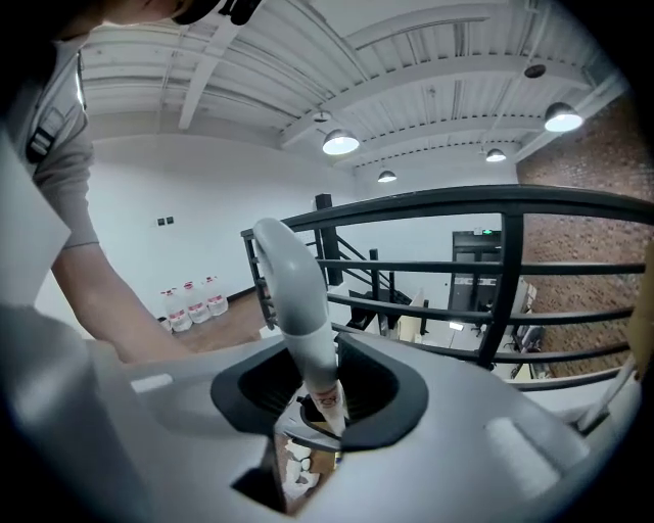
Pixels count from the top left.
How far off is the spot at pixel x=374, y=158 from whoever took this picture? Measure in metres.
Estimated at 4.715 metres.
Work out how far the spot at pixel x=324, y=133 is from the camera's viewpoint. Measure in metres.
Depth: 2.970 metres.
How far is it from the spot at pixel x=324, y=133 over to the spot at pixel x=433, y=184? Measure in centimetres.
The distance is about 372.6 centimetres.
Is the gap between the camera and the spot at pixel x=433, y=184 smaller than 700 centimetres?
Yes
